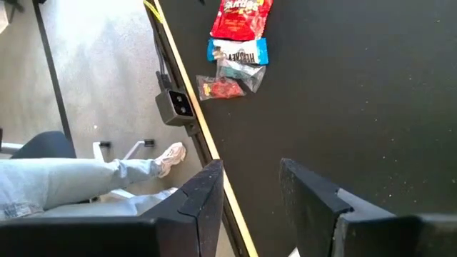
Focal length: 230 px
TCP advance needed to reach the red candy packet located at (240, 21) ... 26.6 cm
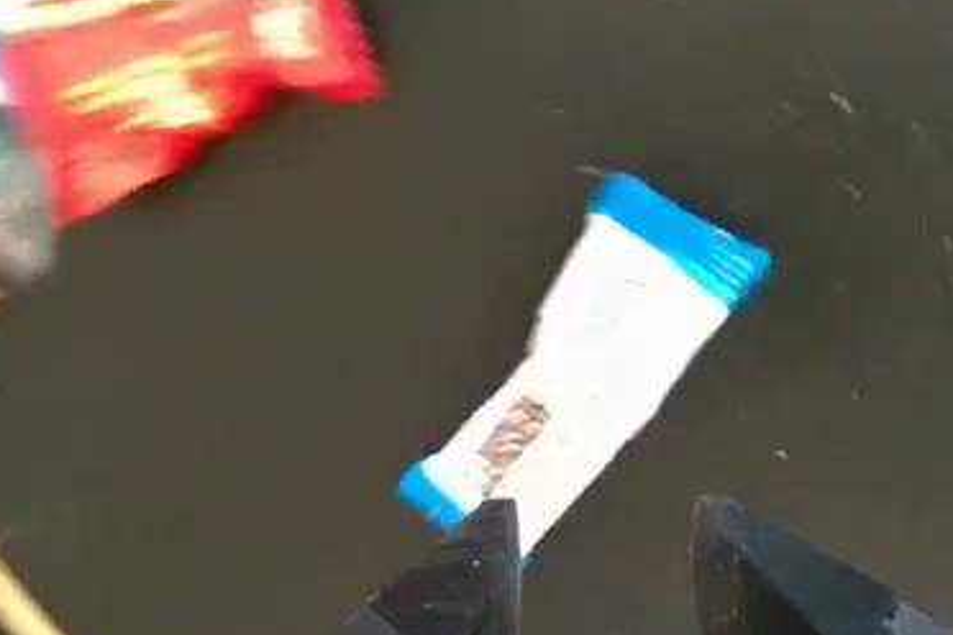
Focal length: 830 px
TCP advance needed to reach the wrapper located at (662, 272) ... 6.7 cm
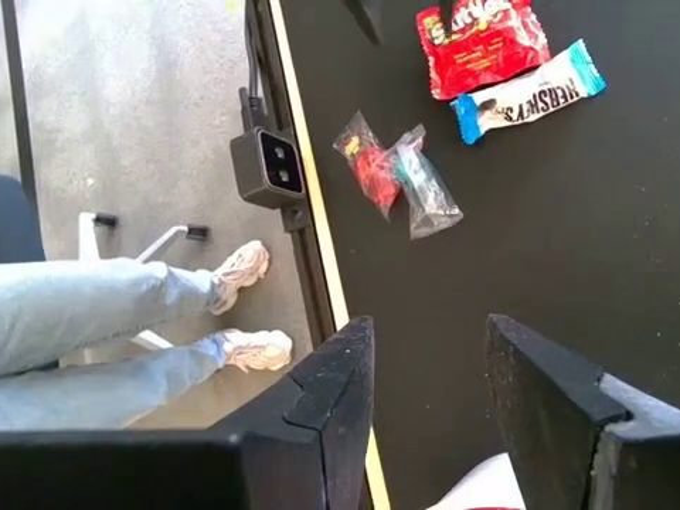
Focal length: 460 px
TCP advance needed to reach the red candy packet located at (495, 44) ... 23.7 cm
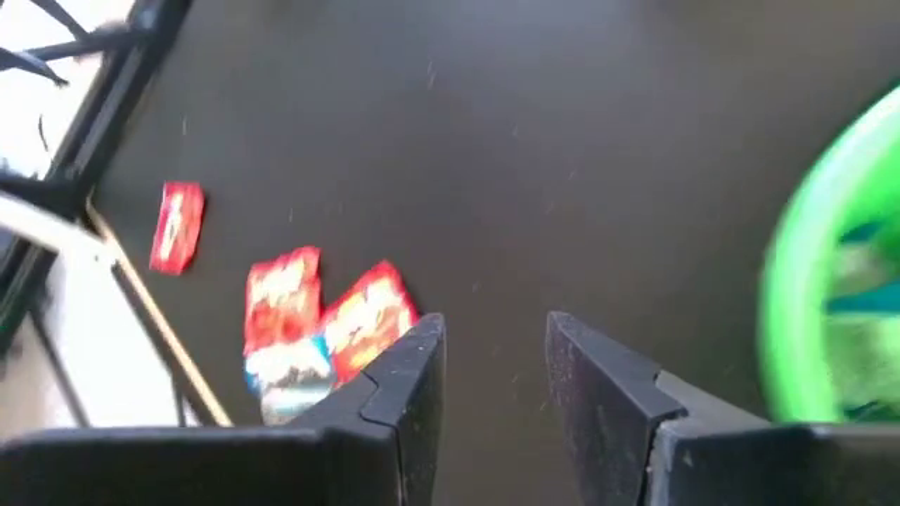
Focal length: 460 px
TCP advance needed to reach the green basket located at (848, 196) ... 2.9 cm
